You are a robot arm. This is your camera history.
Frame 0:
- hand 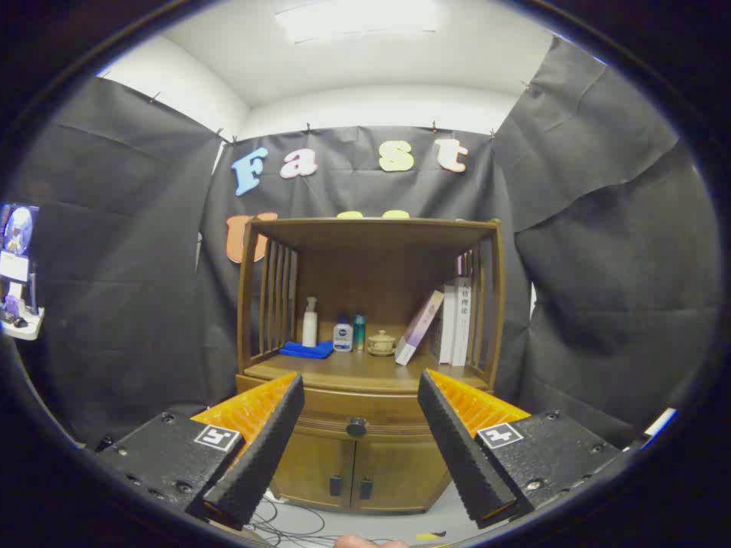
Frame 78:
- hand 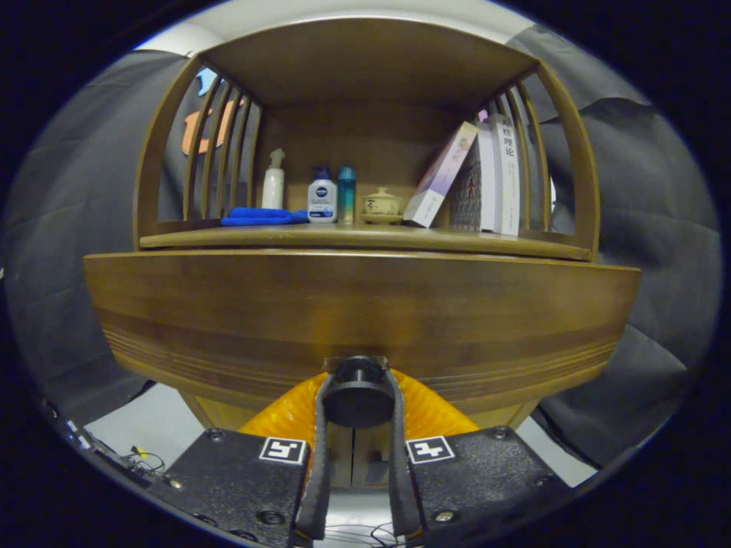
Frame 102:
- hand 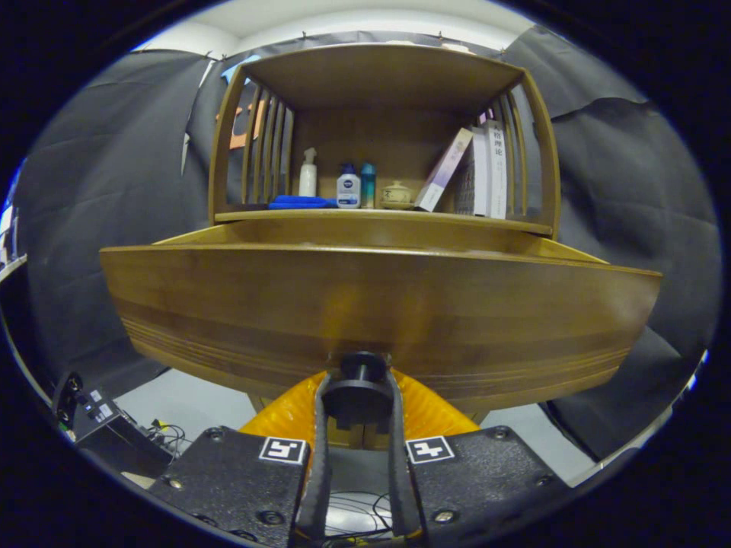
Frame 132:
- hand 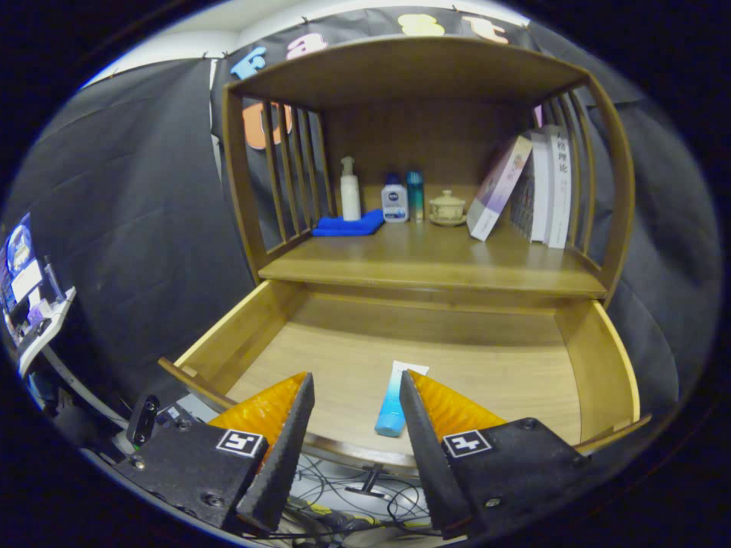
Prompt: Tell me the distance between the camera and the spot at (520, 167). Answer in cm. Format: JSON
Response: {"result_cm": 31.6}

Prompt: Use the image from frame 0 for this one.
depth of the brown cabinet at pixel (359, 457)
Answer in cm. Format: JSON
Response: {"result_cm": 39.0}

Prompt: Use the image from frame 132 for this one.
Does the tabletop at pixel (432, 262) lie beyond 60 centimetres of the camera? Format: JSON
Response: {"result": false}

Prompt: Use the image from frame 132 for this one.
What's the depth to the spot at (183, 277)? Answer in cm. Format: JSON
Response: {"result_cm": 93.4}

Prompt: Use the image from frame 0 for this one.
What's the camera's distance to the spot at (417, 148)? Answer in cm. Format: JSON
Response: {"result_cm": 132.3}

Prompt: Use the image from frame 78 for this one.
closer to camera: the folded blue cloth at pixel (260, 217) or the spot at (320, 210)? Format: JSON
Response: {"result": "folded blue cloth at pixel (260, 217)"}

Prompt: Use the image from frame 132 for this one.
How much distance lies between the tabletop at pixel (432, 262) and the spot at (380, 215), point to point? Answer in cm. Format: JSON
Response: {"result_cm": 29.5}

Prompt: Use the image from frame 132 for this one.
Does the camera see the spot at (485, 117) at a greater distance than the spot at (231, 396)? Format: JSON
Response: {"result": true}

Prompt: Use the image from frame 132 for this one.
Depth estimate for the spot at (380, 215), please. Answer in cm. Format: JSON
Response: {"result_cm": 59.2}

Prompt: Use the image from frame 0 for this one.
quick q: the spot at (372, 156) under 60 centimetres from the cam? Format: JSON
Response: {"result": false}

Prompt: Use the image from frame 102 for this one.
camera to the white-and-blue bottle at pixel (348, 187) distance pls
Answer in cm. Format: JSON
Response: {"result_cm": 59.7}

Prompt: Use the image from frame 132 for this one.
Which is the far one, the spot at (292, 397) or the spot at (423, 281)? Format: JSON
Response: {"result": "spot at (423, 281)"}

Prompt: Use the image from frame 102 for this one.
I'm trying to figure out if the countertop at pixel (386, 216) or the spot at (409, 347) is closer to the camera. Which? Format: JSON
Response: {"result": "spot at (409, 347)"}

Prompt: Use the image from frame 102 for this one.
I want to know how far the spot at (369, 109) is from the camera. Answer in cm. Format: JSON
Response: {"result_cm": 55.2}

